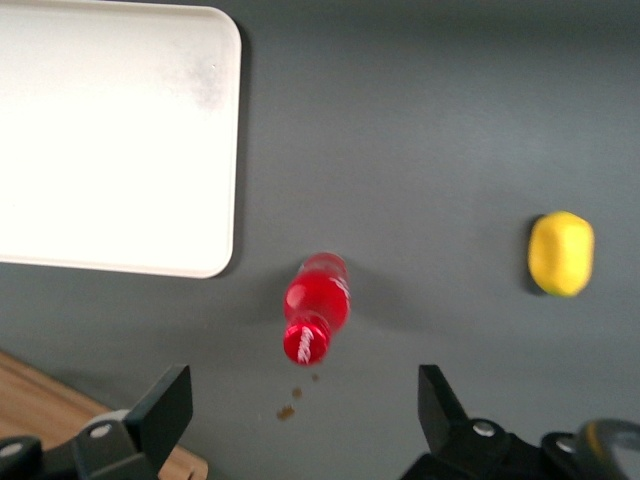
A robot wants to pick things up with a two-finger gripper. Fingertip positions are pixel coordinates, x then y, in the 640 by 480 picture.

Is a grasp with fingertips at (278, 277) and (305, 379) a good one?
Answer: Yes

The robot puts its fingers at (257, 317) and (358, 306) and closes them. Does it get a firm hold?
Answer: Yes

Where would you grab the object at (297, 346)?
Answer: [[265, 333], [354, 318]]

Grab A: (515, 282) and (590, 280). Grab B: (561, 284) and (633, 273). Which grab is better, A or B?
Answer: A

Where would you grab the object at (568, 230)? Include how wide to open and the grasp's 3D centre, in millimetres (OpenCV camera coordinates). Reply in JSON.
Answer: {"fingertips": [[550, 297], [559, 208]], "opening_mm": 90, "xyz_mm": [229, 13, 381]}

